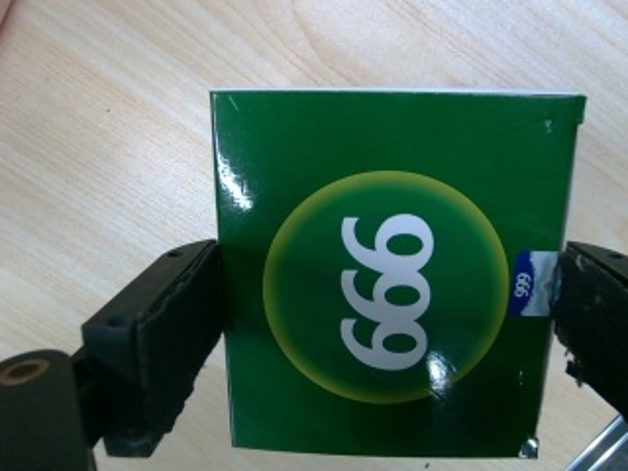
proximity winner the point at (422,232) vs the point at (593,146): the point at (422,232)
proximity winner the point at (318,356) vs the point at (619,285): the point at (619,285)
proximity winner the point at (103,199) vs the point at (556,157): the point at (556,157)
the green box @ (395,265) camera range: 3.2 inches
the point at (452,228) depth estimate: 3.1 inches
distance the point at (452,228) to the point at (422,232): 0.2 inches
3D dist the point at (318,356) to the green box @ (395,265): 1.0 inches
distance between the point at (619,285) and the point at (593,146): 4.2 inches
